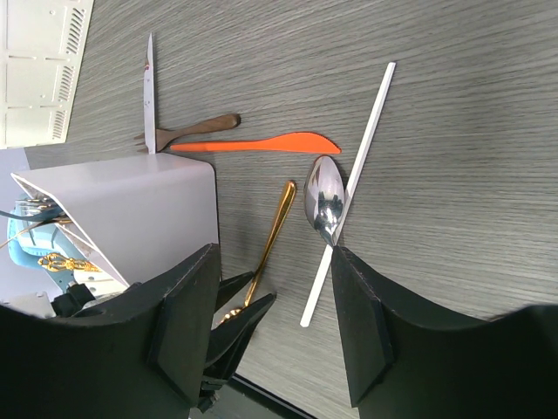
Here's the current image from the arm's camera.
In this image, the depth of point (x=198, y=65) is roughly 29.4 cm.
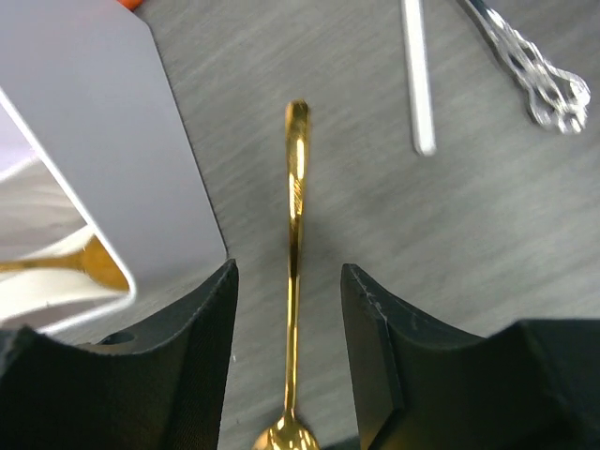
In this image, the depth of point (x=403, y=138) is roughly 16.4 cm.
